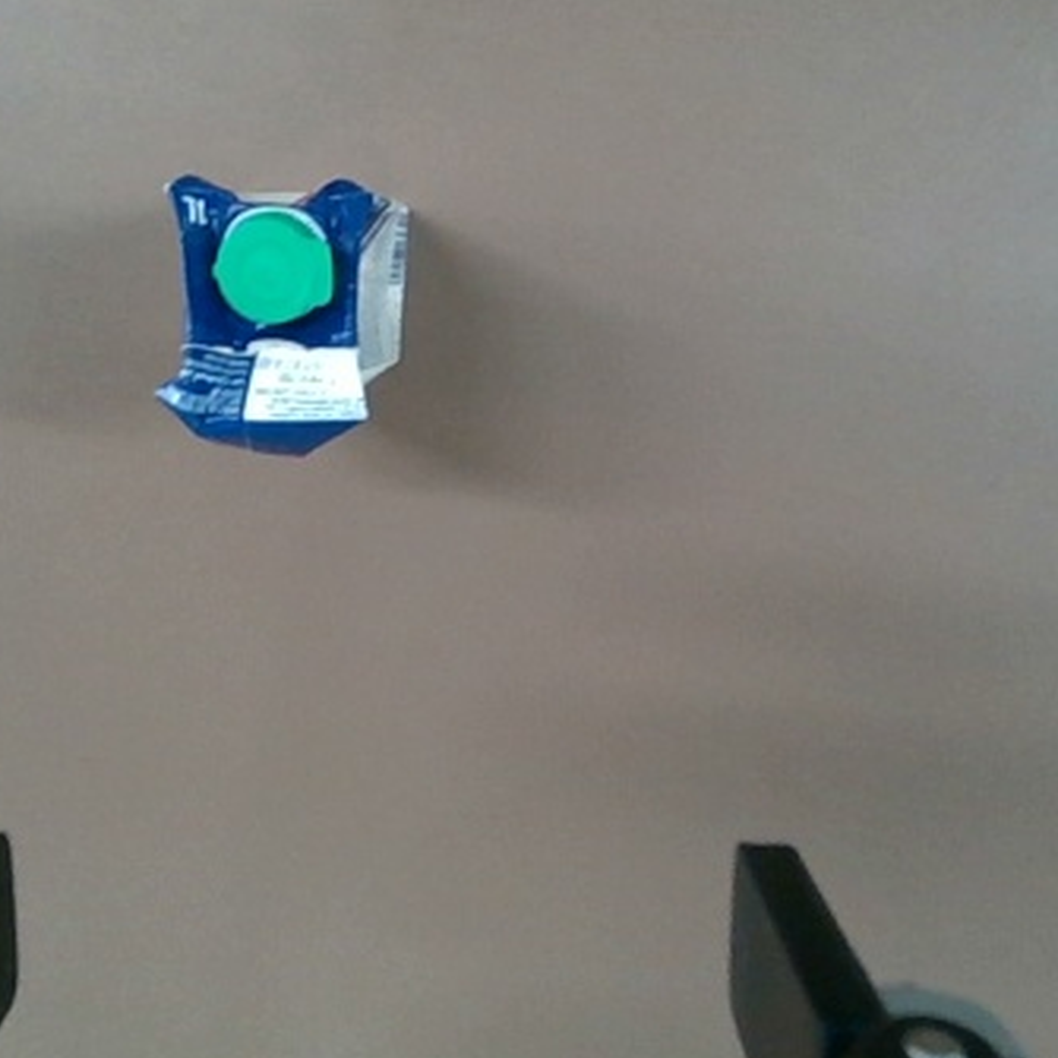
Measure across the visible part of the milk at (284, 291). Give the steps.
Actual size ≈ 7.6 cm
Edges: (277, 453), (289, 198)
Apparent size = √((289 - 277)² + (453 - 198)²) = 255 px
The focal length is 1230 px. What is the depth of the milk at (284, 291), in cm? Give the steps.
Depth = focal length × actual size / apparent size = 1230 × 7.6 / 255 = 36.7 cm
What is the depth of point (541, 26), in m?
0.532
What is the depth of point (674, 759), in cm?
58.5
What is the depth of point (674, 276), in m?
0.549
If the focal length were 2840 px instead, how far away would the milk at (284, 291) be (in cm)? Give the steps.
Depth = focal length × actual size / apparent size = 2840 × 7.6 / 255 = 84.6 cm
